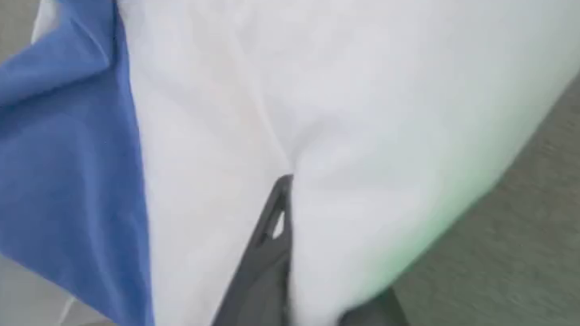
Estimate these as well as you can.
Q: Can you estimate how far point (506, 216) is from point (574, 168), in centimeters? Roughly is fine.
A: It comes to 3 centimeters.
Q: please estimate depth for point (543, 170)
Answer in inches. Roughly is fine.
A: I'd say 5 inches.
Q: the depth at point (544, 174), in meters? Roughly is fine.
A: Close to 0.13 meters.
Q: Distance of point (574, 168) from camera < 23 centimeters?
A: yes
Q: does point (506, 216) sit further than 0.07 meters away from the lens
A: yes
